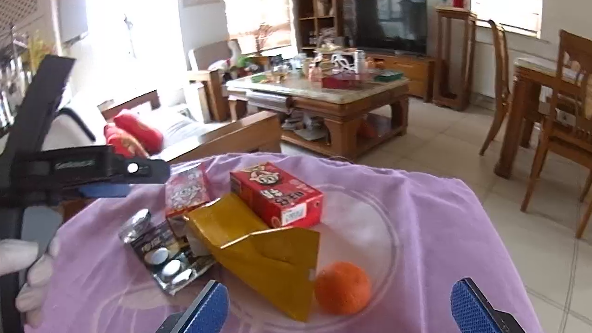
Making a two-panel strip of the blister pack and the orange at (x=342, y=287) arranged as they are in the photo, which panel goes on the right, the blister pack or the orange at (x=342, y=287)?
the orange

Sorting the blister pack and the orange at (x=342, y=287) by pixel x in ascending order, which comes first, the orange at (x=342, y=287) or the blister pack?
the blister pack

